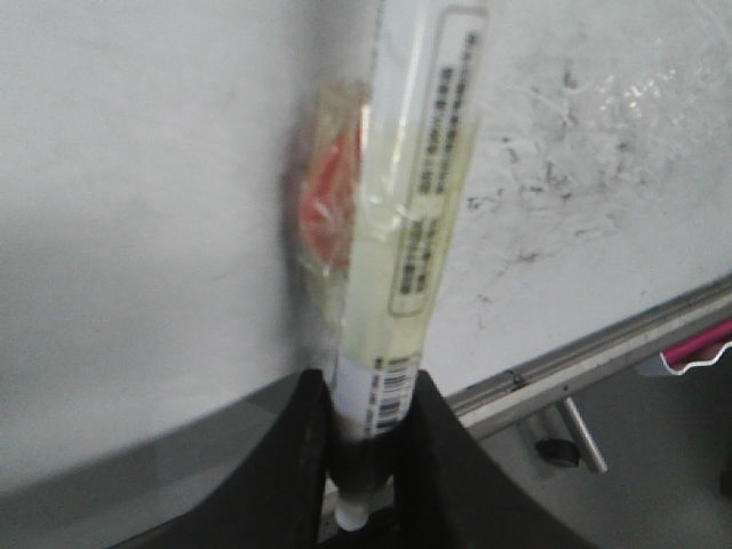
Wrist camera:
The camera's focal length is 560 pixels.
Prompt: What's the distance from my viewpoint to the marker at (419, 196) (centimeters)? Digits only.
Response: 7.4

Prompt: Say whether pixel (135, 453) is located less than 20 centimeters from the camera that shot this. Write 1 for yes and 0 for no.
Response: 1

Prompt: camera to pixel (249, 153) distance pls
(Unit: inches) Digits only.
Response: 3.6

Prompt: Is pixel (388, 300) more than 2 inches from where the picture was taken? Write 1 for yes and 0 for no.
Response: 1

